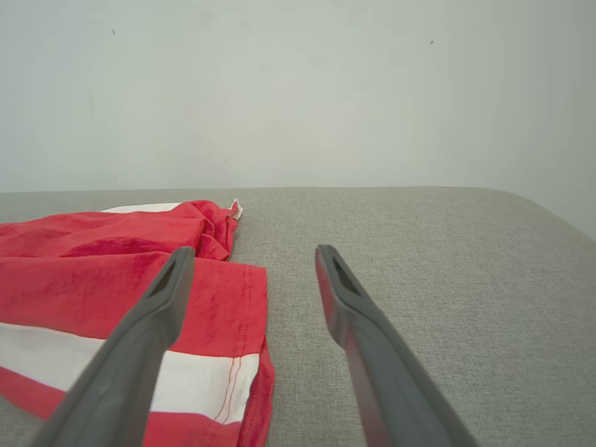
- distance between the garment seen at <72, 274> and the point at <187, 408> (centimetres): 12
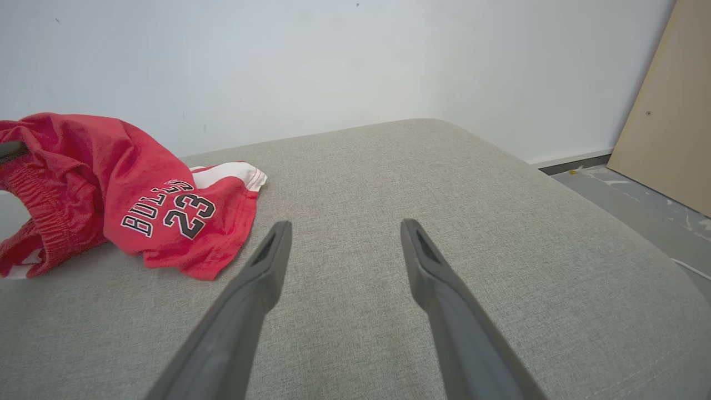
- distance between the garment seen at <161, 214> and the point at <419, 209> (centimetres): 23
